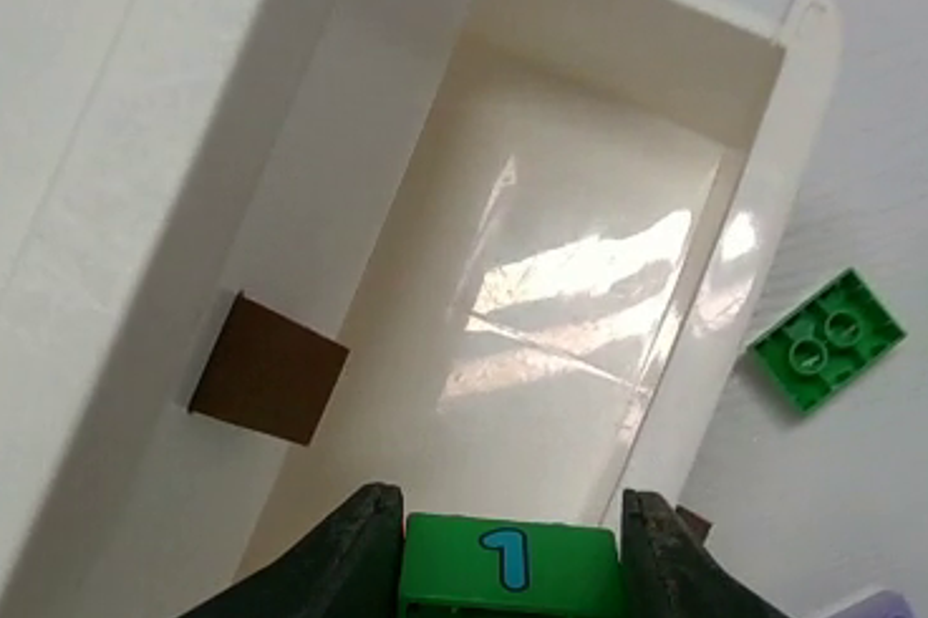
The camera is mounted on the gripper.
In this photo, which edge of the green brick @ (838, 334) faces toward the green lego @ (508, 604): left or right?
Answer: left
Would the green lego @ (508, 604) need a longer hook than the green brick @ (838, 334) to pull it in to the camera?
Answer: no
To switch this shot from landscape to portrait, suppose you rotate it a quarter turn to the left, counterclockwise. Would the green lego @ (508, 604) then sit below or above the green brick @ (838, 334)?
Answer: below
